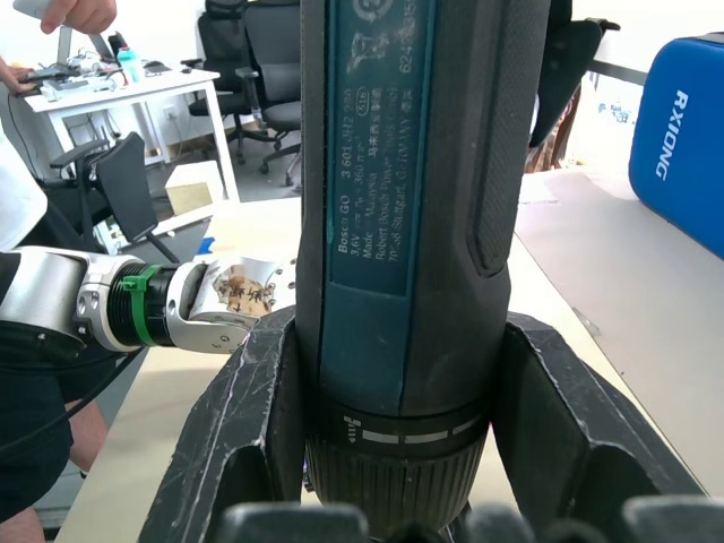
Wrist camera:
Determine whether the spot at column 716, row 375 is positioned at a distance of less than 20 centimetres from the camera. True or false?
False.
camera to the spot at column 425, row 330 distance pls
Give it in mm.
66 millimetres.
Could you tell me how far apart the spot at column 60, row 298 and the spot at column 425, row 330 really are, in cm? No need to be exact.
28 centimetres.
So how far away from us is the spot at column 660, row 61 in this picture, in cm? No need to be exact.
47 centimetres.
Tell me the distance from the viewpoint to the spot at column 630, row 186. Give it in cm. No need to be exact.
59 centimetres.
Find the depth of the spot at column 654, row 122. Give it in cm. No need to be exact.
48 centimetres.
